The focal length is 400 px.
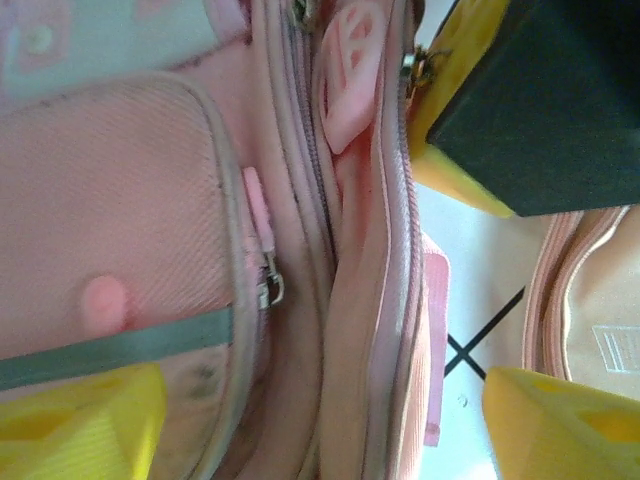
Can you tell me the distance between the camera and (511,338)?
22.1 centimetres

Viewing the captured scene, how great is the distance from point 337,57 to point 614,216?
163mm

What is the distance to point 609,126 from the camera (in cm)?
7.1

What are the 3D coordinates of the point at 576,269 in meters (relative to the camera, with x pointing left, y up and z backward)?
(-0.126, -0.013, -0.191)

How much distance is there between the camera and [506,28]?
6.6 cm

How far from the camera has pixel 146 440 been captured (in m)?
0.084

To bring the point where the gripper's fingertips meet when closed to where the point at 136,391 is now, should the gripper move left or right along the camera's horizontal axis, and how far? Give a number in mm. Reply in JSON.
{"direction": "left", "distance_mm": 38}

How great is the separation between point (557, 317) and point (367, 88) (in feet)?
0.506

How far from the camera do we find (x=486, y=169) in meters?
0.091

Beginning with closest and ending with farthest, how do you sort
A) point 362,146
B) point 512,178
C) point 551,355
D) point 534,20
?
point 534,20 < point 512,178 < point 362,146 < point 551,355

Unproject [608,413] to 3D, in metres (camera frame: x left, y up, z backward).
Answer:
(-0.053, -0.031, -0.071)

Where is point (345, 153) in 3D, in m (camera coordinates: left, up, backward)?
(-0.008, 0.026, -0.118)

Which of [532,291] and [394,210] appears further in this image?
[532,291]

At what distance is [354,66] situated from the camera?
0.104 meters

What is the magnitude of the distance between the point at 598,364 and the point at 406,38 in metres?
0.212

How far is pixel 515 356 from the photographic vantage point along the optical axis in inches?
8.59

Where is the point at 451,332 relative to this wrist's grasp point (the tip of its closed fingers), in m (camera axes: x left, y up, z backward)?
(-0.073, -0.016, -0.127)

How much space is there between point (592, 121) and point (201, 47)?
12.5 centimetres

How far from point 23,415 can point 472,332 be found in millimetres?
206

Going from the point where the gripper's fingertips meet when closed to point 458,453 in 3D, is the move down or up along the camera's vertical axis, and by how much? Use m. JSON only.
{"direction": "down", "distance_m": 0.077}

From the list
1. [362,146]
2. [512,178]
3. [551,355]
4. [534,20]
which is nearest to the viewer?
[534,20]

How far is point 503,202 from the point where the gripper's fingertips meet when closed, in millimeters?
64

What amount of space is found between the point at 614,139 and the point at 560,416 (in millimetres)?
52

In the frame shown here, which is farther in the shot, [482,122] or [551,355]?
[551,355]

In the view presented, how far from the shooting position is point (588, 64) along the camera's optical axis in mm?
63

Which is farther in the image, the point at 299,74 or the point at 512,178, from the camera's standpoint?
the point at 299,74

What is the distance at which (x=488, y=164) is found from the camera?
3.52 inches
